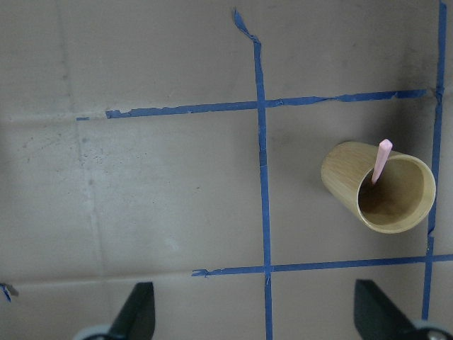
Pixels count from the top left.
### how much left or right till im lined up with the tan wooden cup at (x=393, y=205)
Right by 18 centimetres.

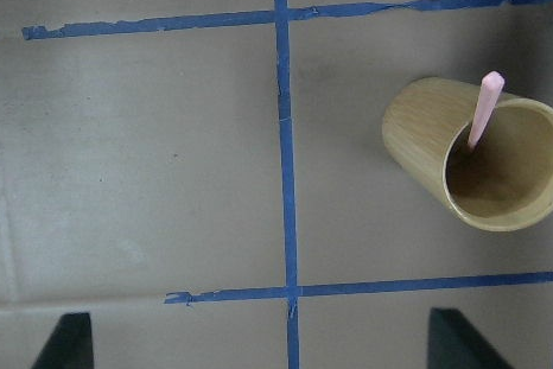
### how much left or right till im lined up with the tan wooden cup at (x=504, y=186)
Right by 19 centimetres.

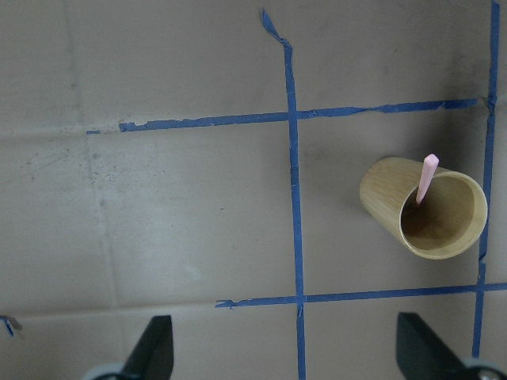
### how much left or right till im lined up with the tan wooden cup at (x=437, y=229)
Right by 18 centimetres.

